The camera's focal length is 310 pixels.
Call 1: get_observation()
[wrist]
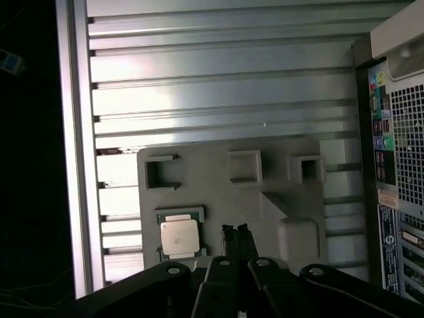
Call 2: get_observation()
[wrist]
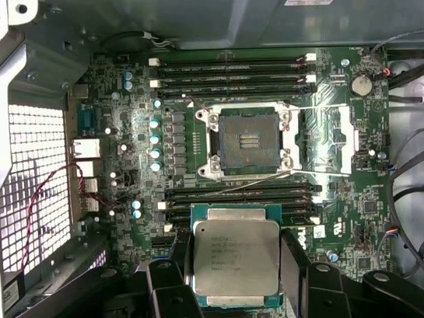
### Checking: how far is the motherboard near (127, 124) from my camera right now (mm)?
~303mm.

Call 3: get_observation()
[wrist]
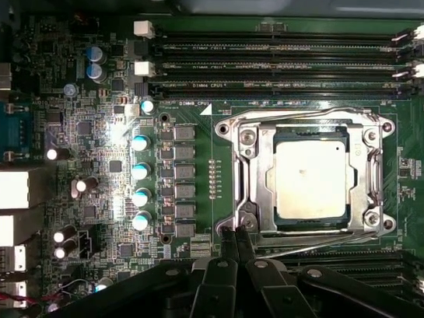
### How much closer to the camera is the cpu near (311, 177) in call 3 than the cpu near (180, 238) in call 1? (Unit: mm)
179mm.

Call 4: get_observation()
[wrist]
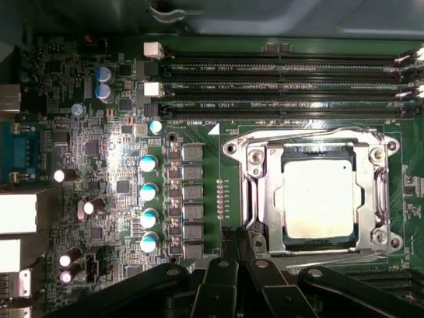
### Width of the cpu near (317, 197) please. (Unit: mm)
~39mm.

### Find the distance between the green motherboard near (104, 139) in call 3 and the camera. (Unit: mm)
~169mm.

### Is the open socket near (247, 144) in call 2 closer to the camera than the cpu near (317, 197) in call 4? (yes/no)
No.

